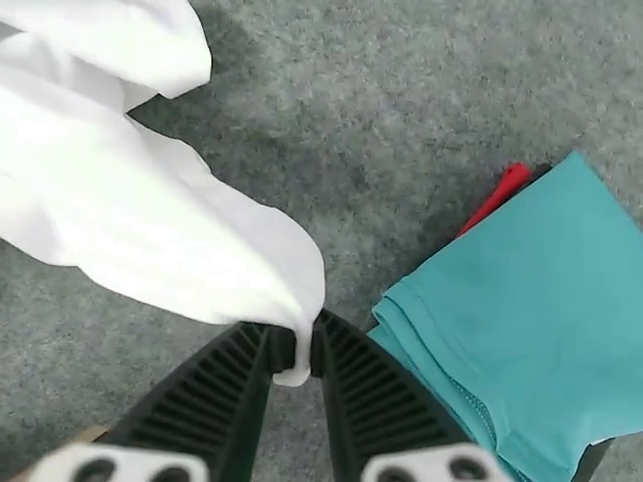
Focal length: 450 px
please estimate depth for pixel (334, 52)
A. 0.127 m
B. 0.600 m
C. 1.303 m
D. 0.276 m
D.
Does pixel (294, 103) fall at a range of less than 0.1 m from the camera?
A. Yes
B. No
B.
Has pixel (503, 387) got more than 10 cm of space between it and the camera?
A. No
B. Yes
B.
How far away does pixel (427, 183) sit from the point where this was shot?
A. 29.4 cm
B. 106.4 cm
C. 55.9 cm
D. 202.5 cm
A.
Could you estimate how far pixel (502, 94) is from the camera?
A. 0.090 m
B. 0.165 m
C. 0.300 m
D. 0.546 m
C.
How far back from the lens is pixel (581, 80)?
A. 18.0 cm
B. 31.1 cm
B.
